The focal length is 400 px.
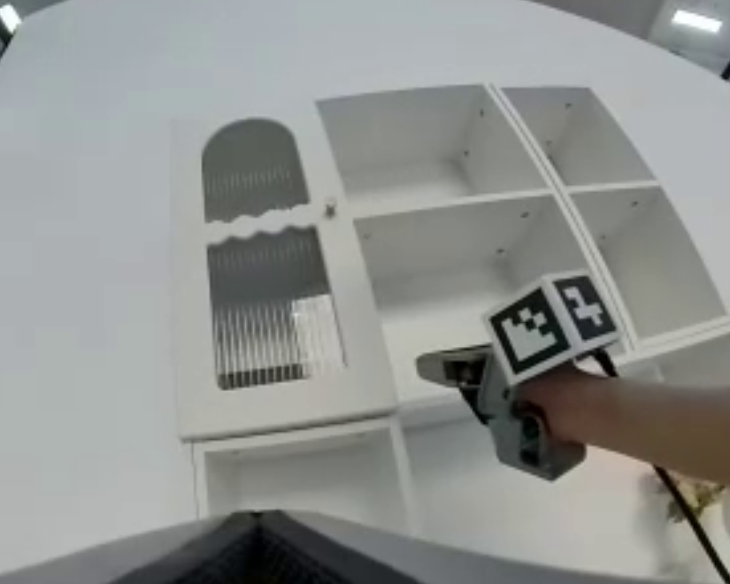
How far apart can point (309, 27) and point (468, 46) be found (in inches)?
23.27

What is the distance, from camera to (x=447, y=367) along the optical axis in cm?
38.7

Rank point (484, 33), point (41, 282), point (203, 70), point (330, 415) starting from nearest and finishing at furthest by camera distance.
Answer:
point (330, 415), point (41, 282), point (203, 70), point (484, 33)

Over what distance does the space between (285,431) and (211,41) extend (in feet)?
4.93

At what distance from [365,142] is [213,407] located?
2.356 ft

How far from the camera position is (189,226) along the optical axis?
2.057 feet

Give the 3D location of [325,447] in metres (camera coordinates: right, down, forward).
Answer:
(-0.059, 0.261, 0.647)

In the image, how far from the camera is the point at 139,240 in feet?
2.94

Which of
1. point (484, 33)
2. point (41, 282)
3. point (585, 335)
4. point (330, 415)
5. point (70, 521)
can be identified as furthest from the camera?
point (484, 33)

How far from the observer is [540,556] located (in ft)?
2.28

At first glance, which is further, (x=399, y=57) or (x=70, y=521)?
(x=399, y=57)

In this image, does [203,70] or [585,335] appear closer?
[585,335]

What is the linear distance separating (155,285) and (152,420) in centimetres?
32.2

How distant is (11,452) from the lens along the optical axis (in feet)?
2.05

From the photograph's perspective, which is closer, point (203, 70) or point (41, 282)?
point (41, 282)

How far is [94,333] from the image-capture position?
77.4 cm

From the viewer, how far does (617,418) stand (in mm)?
308

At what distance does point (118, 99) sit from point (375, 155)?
95.1cm

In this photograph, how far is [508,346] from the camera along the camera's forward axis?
1.091 ft

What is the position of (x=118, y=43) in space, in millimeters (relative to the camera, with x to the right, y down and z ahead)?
(-985, -1107, 1353)

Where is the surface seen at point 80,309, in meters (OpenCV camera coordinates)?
(-0.672, 0.036, 0.797)

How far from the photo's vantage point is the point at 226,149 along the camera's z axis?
0.71 meters

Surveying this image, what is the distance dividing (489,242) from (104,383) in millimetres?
879
